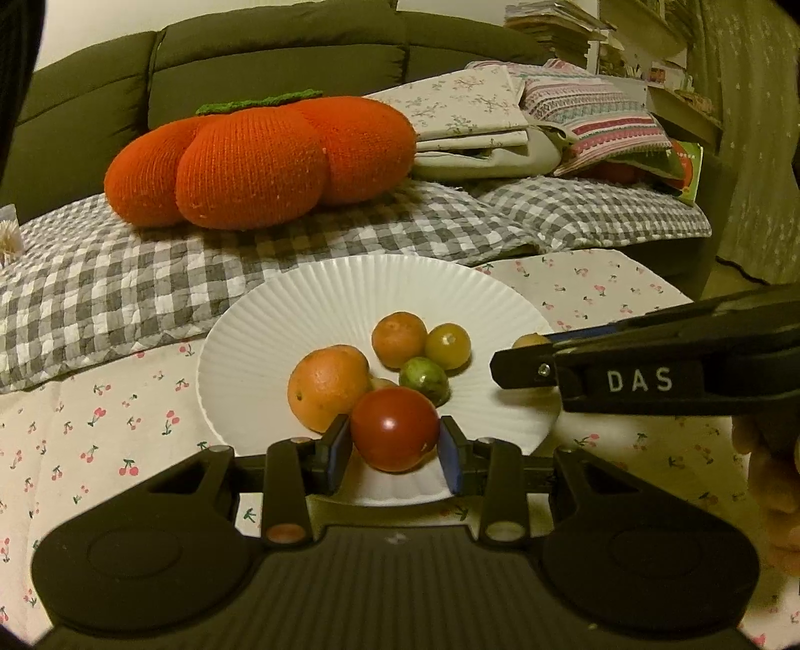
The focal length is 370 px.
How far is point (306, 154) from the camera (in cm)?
26.8
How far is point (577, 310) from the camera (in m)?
0.31
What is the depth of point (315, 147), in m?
0.27
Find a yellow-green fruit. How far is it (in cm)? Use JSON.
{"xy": [448, 346], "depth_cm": 21.8}
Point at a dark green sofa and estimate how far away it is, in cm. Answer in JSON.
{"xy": [275, 55], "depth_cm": 59.6}
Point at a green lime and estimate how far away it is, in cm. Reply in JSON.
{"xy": [425, 381], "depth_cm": 20.1}
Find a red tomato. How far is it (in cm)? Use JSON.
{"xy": [395, 430], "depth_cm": 13.5}
